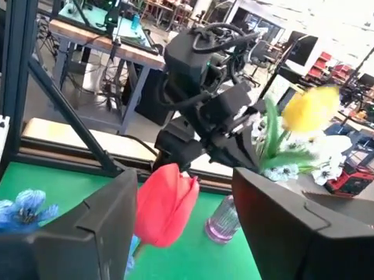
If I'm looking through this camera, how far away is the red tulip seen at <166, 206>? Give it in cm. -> 14.6 centimetres
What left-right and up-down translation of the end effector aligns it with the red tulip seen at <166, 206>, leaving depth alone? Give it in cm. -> Left by 0.5 centimetres, down by 3.3 centimetres
